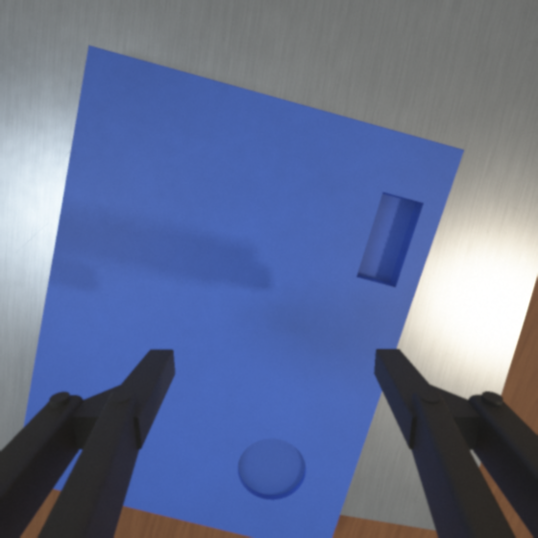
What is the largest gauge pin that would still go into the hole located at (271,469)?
0.03 m.
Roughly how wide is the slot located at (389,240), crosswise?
0.02 m.
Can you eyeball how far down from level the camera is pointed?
80 deg.
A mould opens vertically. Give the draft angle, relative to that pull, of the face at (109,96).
90 deg.
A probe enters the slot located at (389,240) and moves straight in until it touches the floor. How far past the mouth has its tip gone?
0.01 m.
